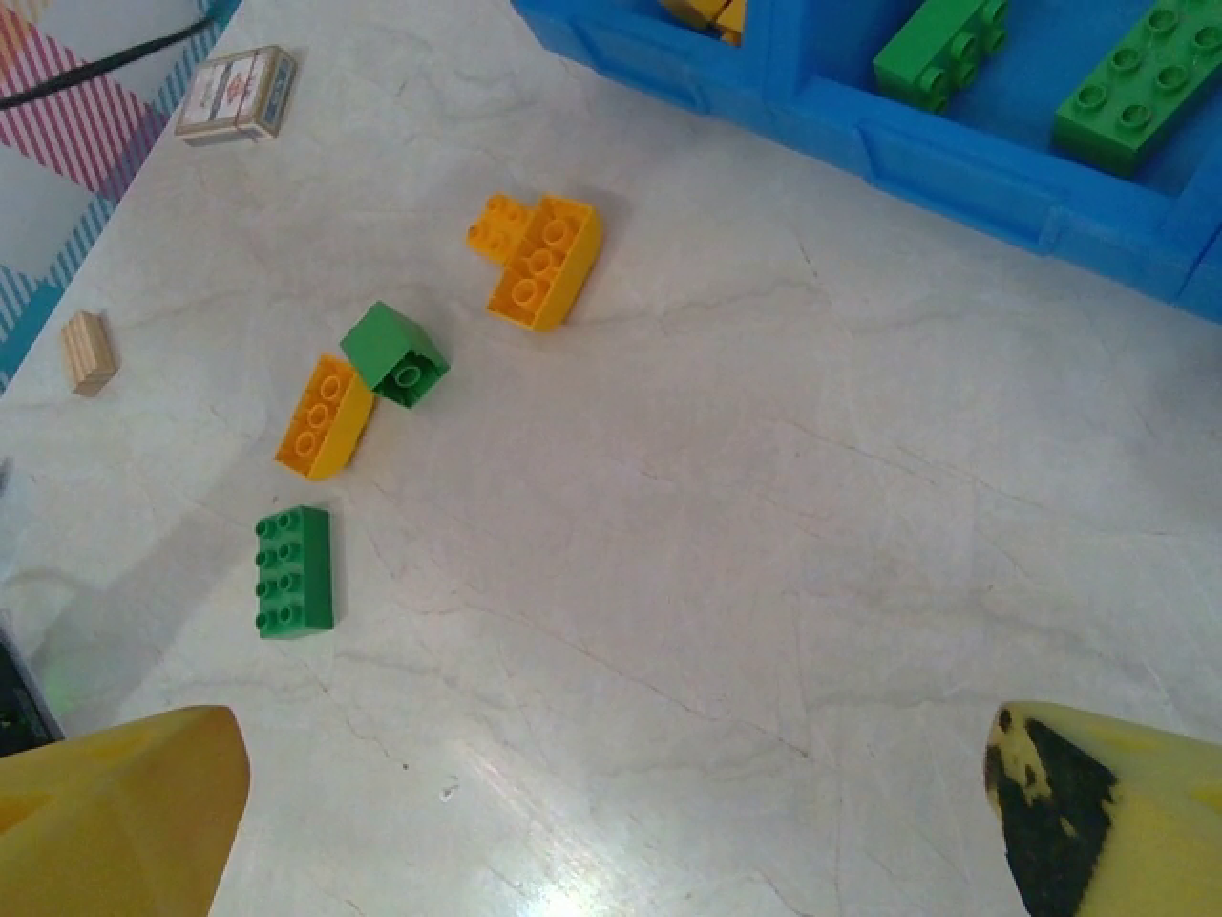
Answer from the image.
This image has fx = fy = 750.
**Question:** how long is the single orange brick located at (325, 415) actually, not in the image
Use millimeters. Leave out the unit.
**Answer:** 63

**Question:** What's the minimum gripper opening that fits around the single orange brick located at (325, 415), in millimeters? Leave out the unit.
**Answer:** 39

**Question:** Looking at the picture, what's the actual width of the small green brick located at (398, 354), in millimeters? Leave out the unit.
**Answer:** 49

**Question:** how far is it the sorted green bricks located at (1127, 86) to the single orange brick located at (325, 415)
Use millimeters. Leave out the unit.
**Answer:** 375

